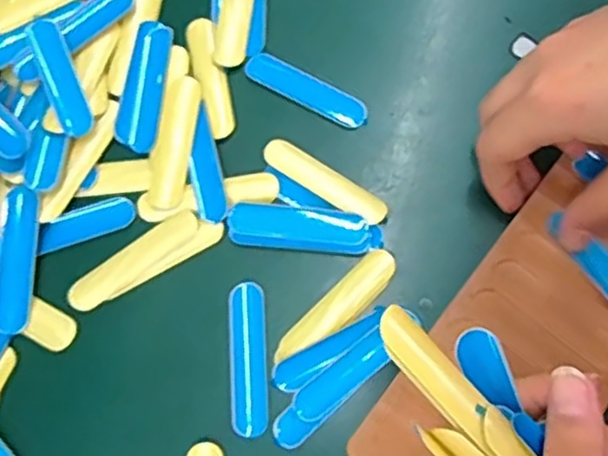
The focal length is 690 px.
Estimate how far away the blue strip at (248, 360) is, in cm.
29.6
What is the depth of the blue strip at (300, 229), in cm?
31.2
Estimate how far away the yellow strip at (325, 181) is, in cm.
31.9
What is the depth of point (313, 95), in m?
0.330
